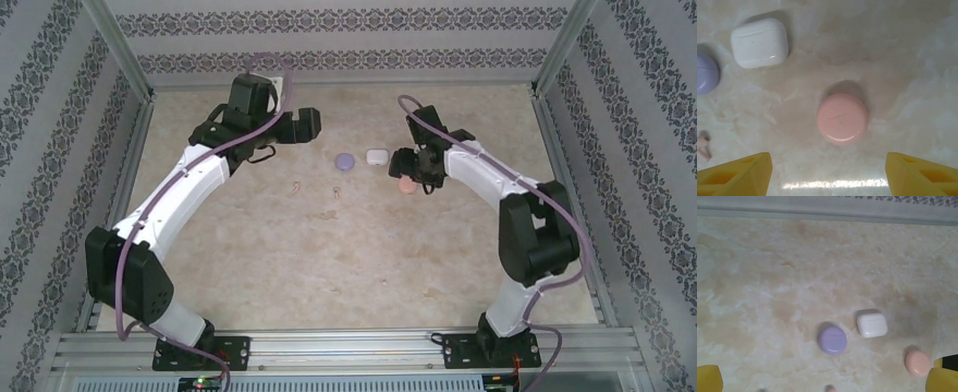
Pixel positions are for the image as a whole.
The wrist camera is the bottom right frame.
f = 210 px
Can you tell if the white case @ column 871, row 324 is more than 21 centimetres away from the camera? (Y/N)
Y.

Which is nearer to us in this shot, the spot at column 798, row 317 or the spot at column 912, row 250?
The spot at column 798, row 317 sits closer.

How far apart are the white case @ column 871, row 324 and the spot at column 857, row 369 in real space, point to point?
My estimate is 8.5 centimetres.

